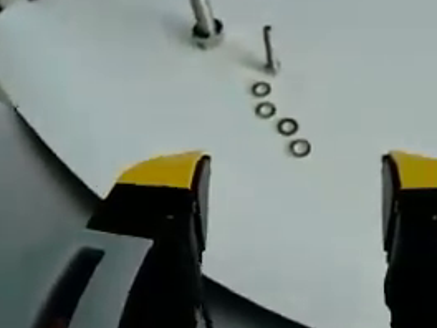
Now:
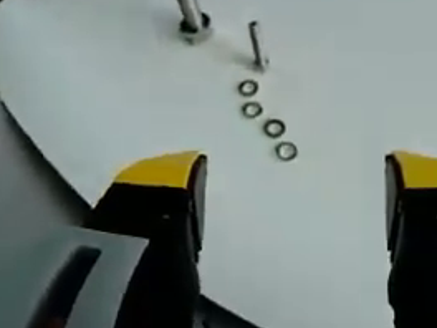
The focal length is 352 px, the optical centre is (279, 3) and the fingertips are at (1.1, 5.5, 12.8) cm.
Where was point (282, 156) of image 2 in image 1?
[296, 152]
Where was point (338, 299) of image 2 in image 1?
[347, 288]
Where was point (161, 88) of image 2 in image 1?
[174, 90]
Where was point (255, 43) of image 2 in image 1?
[268, 47]
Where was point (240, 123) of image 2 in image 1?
[254, 122]
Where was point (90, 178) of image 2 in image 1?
[104, 176]
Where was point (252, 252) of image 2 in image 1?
[266, 245]
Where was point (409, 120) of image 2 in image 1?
[412, 117]
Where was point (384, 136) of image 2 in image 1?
[389, 133]
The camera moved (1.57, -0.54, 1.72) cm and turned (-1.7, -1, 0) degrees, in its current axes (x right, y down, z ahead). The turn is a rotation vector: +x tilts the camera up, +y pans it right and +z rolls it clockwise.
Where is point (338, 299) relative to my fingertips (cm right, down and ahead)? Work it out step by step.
Same point in image 1: (347, 288)
Lens distortion: too large to triangulate
Estimated depth ≈ 17.3 cm
Right of the camera ≈ 4.0 cm
Down from the camera ≈ 20.0 cm
From the fingertips = (right, down, depth) − fingertips = (4.0, 20.0, 17.3) − (1.1, 5.5, 12.8) = (2.9, 14.5, 4.5) cm
Between the fingers? no
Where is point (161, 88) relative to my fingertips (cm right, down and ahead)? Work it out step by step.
Same point in image 1: (174, 90)
Lens distortion: too large to triangulate
Estimated depth ≈ 32.6 cm
Right of the camera ≈ -11.7 cm
Down from the camera ≈ 8.4 cm
From the fingertips = (right, down, depth) − fingertips = (-11.7, 8.4, 32.6) − (1.1, 5.5, 12.8) = (-12.8, 2.9, 19.8) cm
Between the fingers? no
